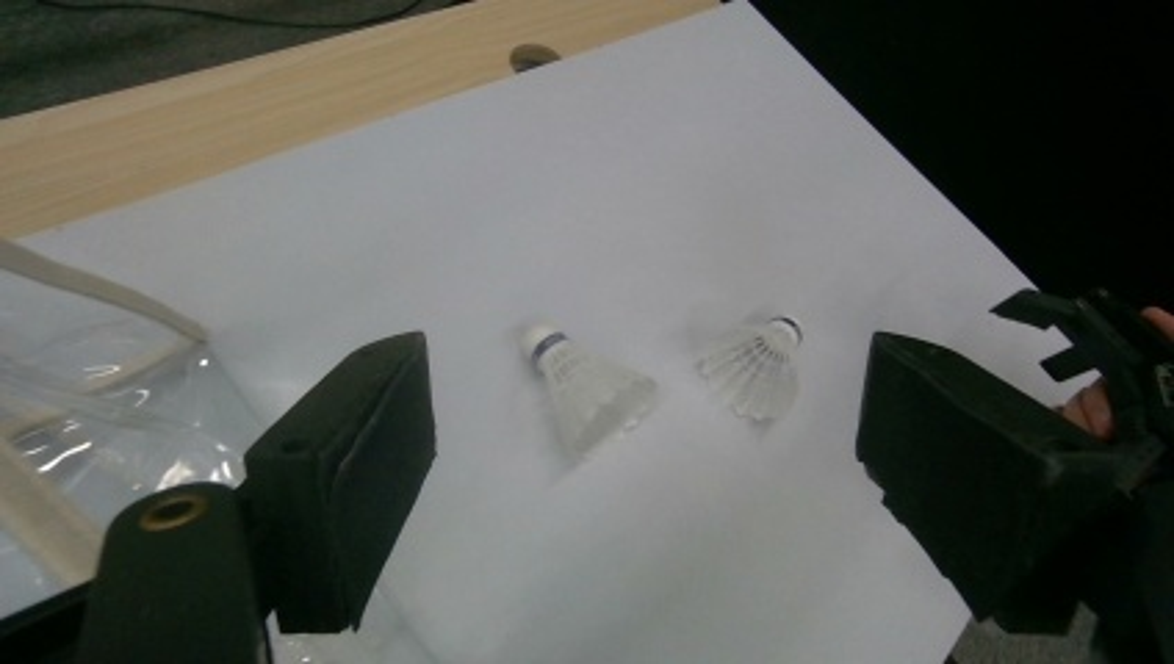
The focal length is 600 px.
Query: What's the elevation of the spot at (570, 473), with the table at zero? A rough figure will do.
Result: About 0 millimeters
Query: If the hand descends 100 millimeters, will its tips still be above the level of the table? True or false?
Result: True
